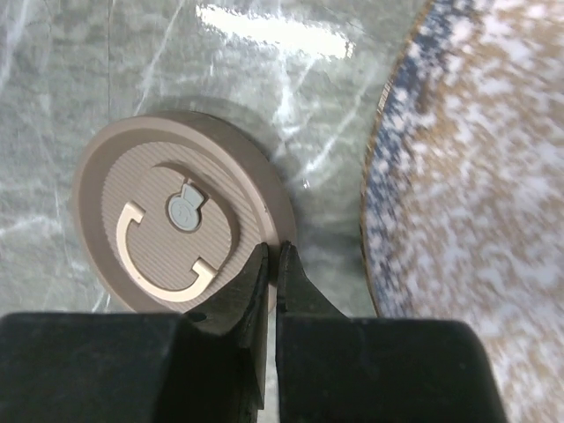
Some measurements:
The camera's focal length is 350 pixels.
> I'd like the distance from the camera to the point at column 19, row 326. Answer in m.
Around 0.03 m.
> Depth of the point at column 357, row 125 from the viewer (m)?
Around 0.14 m.
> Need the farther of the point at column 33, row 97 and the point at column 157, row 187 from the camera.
The point at column 33, row 97.
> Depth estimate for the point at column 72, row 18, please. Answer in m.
Around 0.16 m.
